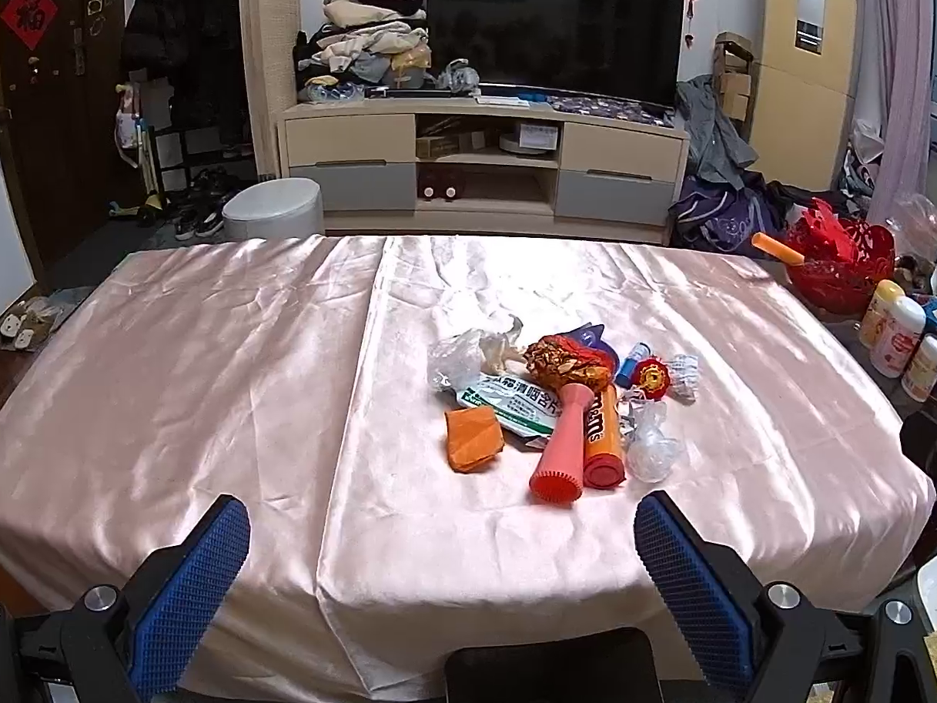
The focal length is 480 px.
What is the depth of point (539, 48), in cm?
158.9
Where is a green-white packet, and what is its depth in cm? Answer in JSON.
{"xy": [510, 408], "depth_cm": 37.6}
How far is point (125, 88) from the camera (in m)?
1.504
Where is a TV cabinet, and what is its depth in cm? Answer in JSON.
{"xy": [483, 169], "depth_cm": 173.5}
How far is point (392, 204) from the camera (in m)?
1.653
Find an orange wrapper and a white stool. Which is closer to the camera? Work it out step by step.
Orange wrapper: at (473, 439), depth: about 34.7 cm
White stool: at (273, 212), depth: about 124.2 cm
Compare the depths: 34.7 < 124.2
Closer: orange wrapper
